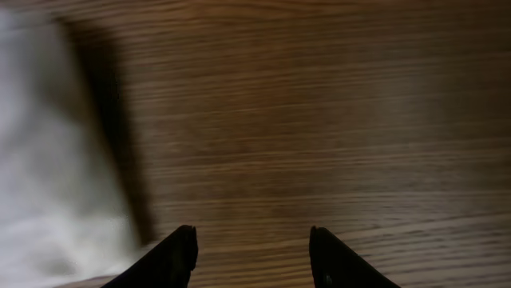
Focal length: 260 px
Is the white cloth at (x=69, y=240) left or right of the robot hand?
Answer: left
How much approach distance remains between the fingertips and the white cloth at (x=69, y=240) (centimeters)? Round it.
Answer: 4 cm
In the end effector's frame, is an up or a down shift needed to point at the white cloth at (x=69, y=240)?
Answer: down
